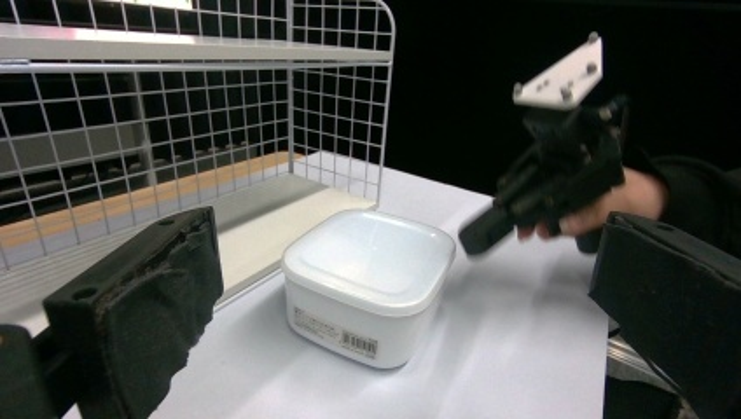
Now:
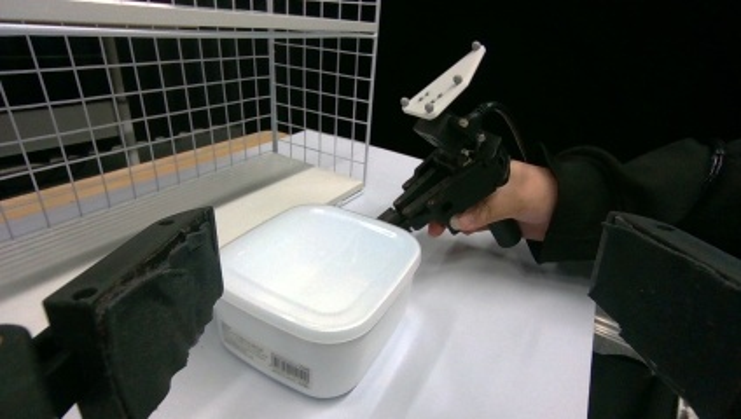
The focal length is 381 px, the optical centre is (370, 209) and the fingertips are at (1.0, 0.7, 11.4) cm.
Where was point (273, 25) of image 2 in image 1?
[292, 56]
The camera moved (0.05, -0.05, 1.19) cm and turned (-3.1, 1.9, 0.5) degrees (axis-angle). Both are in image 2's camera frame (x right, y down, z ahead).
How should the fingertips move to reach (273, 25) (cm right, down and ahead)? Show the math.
Match in image 1: (292, 56)
Lens distortion: small
With the camera's turn undone = (292, 56) rotated by (3.1, -1.9, -0.5) degrees = (275, 31)
Disparity in y = 31 - 25 = 6 px, too small to triangulate
Depth ≈ 28.9 cm
Right of the camera = (x - centre x) × depth / focal length = (273 - 370) × 28.9 / 381 = -7.4 cm
Down from the camera = (y - centre y) × depth / focal length = (25 - 209) × 28.9 / 381 = -14.0 cm
From the fingertips = (right, down, depth) - fingertips = (-7.4, -14.0, 28.9) - (1.0, 0.7, 11.4) = (-8.4, -14.7, 17.5) cm
Between the fingers? no
